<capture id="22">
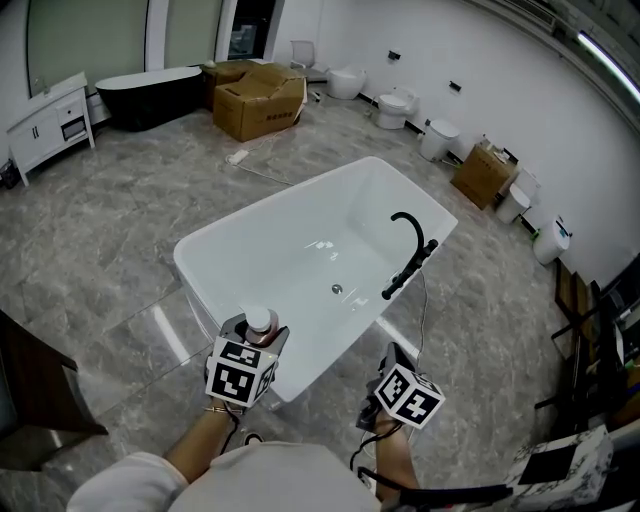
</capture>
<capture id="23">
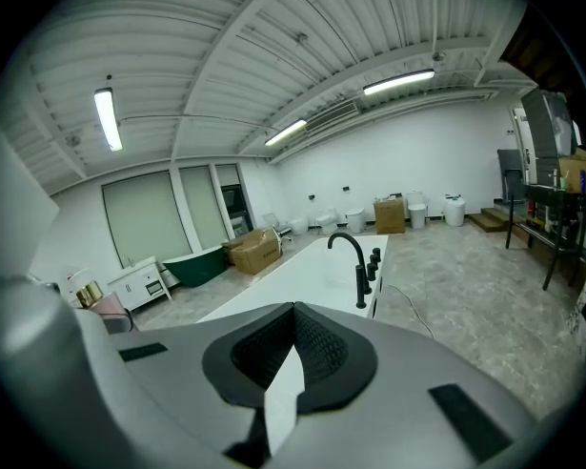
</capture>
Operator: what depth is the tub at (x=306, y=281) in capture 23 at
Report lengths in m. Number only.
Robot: 1.3
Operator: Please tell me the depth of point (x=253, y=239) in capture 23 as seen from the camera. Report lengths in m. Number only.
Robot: 2.8
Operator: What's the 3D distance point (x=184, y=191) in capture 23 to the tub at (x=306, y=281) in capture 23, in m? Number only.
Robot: 3.6
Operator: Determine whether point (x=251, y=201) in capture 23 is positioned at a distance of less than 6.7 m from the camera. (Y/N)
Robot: Y.
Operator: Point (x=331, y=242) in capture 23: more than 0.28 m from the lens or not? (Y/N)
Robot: Y.
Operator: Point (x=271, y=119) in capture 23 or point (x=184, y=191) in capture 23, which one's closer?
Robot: point (x=271, y=119) in capture 23
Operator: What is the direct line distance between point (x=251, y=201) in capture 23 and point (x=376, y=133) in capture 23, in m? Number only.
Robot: 3.9
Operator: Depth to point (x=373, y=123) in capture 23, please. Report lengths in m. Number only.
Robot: 2.7
